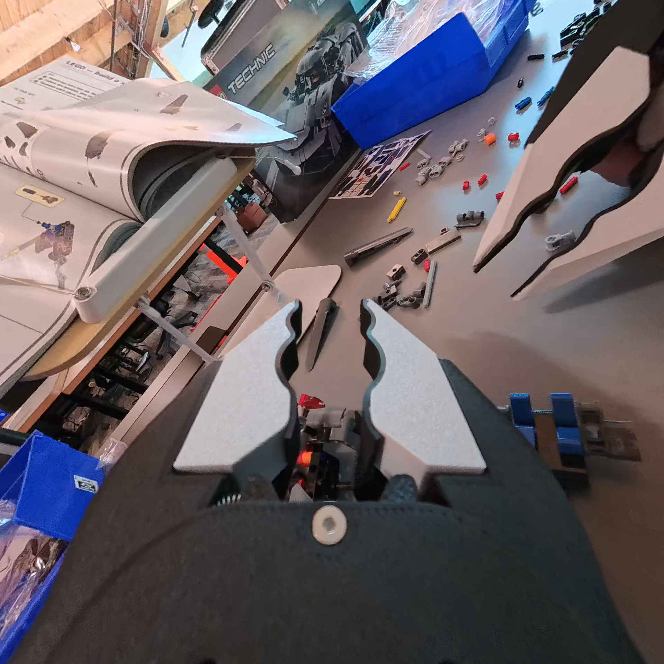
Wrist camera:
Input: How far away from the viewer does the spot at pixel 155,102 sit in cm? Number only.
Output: 33.8
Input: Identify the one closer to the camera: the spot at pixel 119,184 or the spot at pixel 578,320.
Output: spot at pixel 578,320
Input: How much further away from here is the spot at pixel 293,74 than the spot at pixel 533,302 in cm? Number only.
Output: 34.6
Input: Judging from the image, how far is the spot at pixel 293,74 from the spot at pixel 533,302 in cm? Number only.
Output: 62.2
